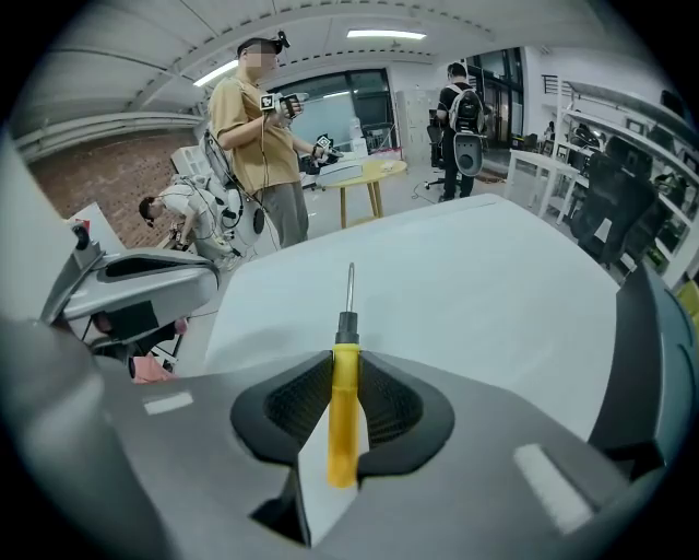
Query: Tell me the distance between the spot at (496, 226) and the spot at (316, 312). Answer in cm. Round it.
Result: 31
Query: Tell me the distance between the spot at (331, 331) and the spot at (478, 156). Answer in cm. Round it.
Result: 224
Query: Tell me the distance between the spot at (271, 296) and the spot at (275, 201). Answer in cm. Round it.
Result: 77
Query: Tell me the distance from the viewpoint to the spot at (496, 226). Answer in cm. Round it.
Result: 22
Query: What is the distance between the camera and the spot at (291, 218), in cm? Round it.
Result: 89
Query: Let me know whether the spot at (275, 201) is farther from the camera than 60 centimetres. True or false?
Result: true
